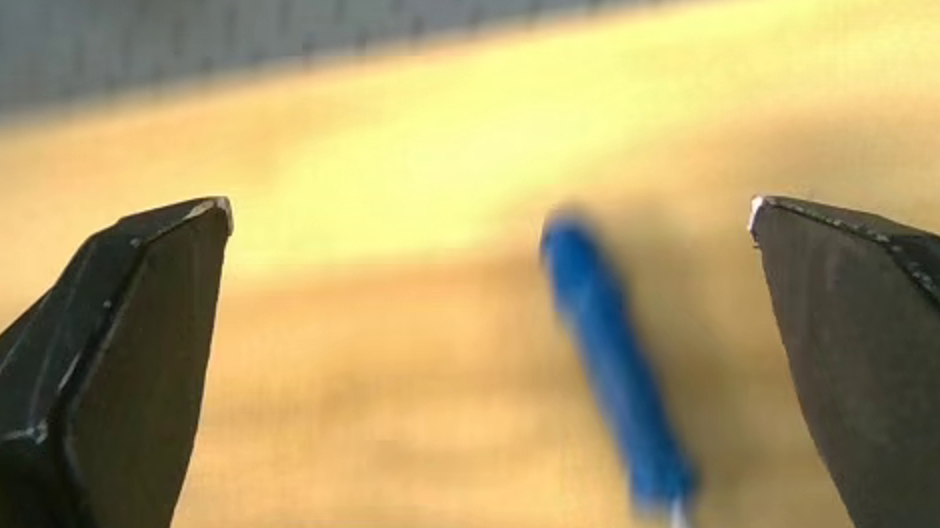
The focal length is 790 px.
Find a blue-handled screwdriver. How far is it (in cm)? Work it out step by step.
Position in the image: (593, 303)
Endpoints: (595, 386), (649, 366)
Size in pixels = sqrt((649 - 595)^2 + (386 - 366)^2) = 58 px
True size ≈ 1.6 cm
Distance = focal length * true size / size in pixels = 790 * 1.6 / 58 = 21.8 cm
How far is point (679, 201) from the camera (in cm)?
25.7
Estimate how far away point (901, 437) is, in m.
0.07
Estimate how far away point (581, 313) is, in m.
0.23
